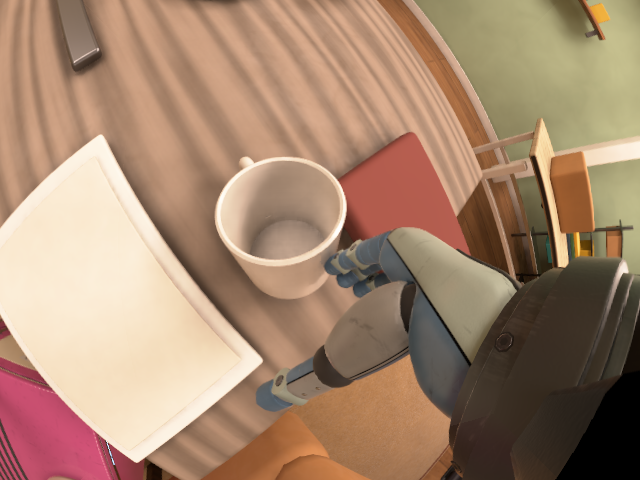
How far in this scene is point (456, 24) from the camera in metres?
1.59

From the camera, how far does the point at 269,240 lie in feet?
0.82

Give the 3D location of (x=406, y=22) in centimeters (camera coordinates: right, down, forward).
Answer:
(80.4, -202.2, 168.8)

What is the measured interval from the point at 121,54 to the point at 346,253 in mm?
333

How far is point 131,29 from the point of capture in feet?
0.58

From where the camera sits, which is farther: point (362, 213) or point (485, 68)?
point (485, 68)

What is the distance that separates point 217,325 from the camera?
0.22 m

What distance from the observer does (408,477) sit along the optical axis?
4.798ft

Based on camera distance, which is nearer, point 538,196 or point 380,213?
point 380,213

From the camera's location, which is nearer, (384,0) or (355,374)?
(355,374)

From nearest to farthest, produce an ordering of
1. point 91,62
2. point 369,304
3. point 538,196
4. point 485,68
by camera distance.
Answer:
point 369,304, point 91,62, point 485,68, point 538,196

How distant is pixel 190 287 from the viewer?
20.7 cm

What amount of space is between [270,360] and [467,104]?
2.75 metres

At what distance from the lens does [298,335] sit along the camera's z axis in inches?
10.74

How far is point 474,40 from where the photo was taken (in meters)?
1.59

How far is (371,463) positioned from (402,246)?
1.95 metres

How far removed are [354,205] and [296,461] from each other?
594 mm

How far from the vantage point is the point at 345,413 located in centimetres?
117.6

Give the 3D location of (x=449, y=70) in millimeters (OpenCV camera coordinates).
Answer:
(1279, -1674, 1926)

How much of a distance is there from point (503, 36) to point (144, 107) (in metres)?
2.74

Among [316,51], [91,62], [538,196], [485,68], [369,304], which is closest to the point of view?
[369,304]

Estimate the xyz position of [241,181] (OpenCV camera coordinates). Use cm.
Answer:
(-6.0, -4.5, 18.6)

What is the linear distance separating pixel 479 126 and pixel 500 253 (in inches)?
51.18
